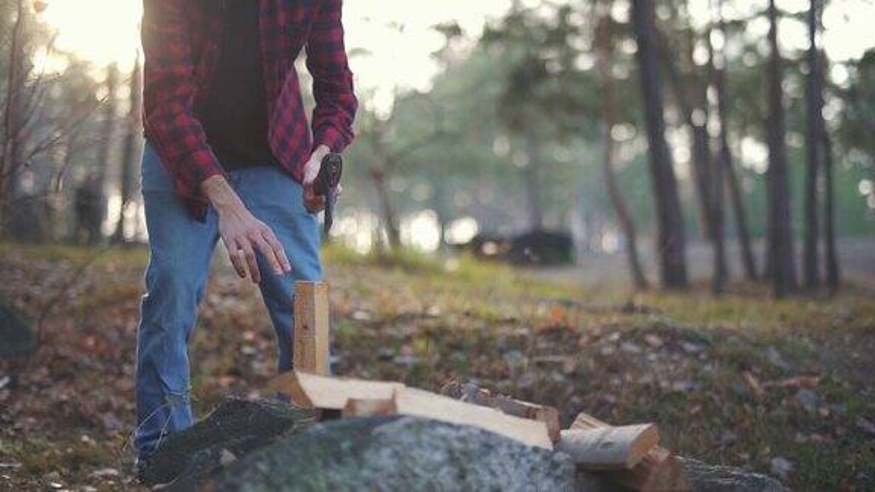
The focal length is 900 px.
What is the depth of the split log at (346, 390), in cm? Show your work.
Edge pixels: (270, 384), (390, 397)
True span ≈ 32.7 cm
Span in the image = √((390 - 270)² + (397 - 384)²) = 121 px
Depth = focal length · true span / span in the image = 900 · 32.7 / 121 = 243.2 cm
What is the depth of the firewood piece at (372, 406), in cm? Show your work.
Edge pixels: (342, 409), (396, 409)
True span ≈ 14.5 cm
Span in the image = 396 - 342 = 54 px
Depth = focal length · true span / span in the image = 900 · 14.5 / 54 = 241.7 cm
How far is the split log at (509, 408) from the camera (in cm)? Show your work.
Edge pixels: (447, 382), (560, 432)
True span ≈ 39.8 cm
Span in the image = √((560 - 447)² + (432 - 382)²) = 124 px
Depth = focal length · true span / span in the image = 900 · 39.8 / 124 = 288.9 cm
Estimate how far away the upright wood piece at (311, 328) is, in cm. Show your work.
Edge pixels: (311, 281), (311, 374)
True span ≈ 29.3 cm
Span in the image = 374 - 281 = 93 px
Depth = focal length · true span / span in the image = 900 · 29.3 / 93 = 283.5 cm
